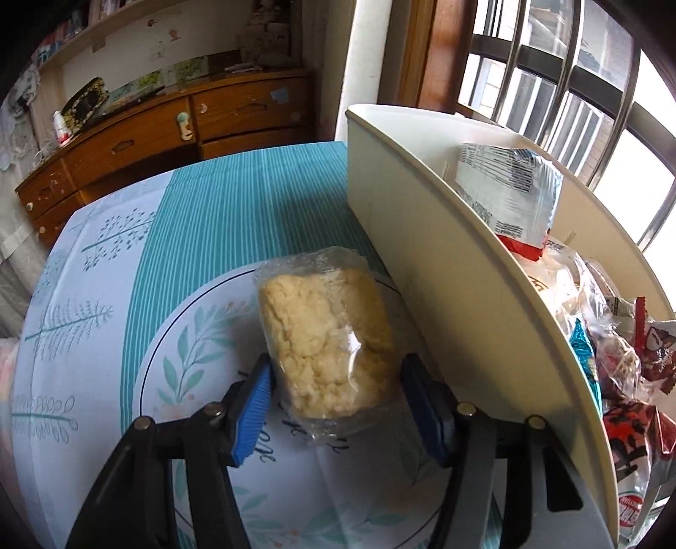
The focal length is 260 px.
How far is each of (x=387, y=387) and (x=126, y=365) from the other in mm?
161

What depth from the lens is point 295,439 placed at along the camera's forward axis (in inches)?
4.46

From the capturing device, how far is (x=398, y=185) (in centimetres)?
12.4

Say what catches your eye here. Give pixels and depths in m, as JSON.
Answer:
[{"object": "pastry", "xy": [325, 333], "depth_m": 0.112}]

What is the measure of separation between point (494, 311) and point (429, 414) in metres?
0.043

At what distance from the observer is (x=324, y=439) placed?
10.5cm

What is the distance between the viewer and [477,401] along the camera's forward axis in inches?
3.95

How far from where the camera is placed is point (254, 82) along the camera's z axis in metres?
0.495

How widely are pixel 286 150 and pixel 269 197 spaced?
4.45 inches

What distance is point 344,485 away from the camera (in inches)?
3.95

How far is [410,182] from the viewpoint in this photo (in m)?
0.113

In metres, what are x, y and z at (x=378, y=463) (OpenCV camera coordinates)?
(0.020, 0.087, 0.108)

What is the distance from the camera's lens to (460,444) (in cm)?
6.1

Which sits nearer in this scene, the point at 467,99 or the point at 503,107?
the point at 503,107

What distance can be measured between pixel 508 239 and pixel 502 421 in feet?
0.332

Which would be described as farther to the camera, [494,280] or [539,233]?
[539,233]

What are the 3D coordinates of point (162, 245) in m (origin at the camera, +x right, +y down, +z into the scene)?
(-0.153, -0.040, 0.183)
